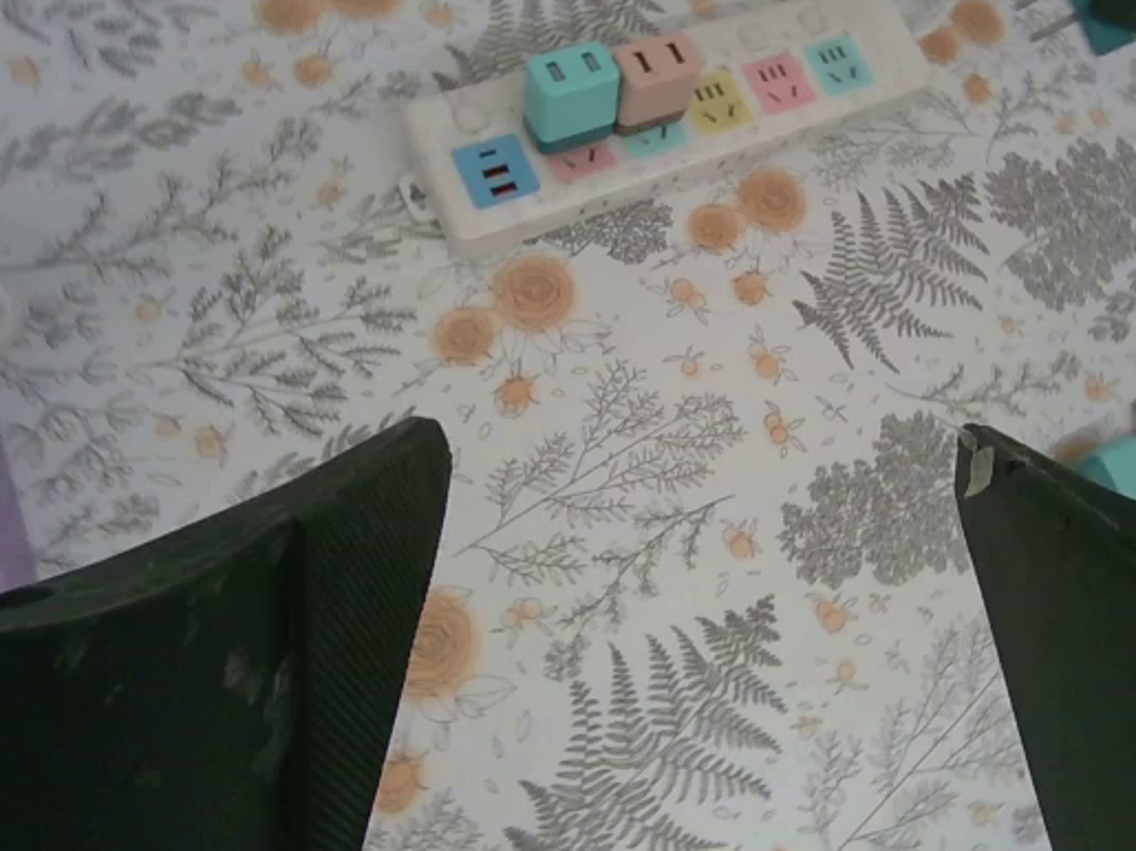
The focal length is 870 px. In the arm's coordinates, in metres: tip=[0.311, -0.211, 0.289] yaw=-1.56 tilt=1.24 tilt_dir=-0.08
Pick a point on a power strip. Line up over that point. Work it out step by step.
Power strip: at (887, 20)
Going straight down, the gripper lands at: (550, 576)
Gap right in the picture ~ 0.178 m
Gap up in the picture ~ 0.323 m
Picture right, in the arm's axes = (cos(yaw), sin(yaw)) = (cos(-1.56), sin(-1.56)) = (0.011, -1.000)
Picture up, in the arm's axes = (-sin(yaw), cos(yaw)) = (1.000, 0.011)
Move = gap right * picture right + gap up * picture up = 0.178 * (0.011, -1.000) + 0.323 * (1.000, 0.011) = (0.325, -0.174) m
Target = tip + move = (0.311, -0.211) + (0.325, -0.174) = (0.636, -0.385) m
Length of the move = sqrt(0.325**2 + (-0.174)**2) = 0.369 m
Already lined up (within 0.02 m)? 0.369 >= 0.02, so no
